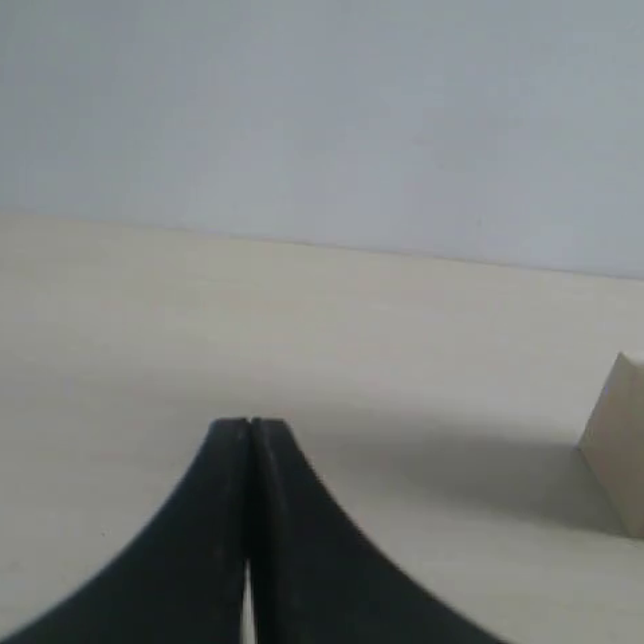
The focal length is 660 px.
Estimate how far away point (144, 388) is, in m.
0.447
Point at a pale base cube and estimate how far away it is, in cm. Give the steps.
Position in the image: (639, 448)
Edge pixels: (629, 357), (629, 533)
Size in pixels = 533 - 357 = 176 px
Real size ~ 9.9 cm
Distance = focal length * real size / size in pixels = 660 * 9.9 / 176 = 37.1 cm
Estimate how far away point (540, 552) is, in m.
0.359
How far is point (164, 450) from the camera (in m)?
0.396
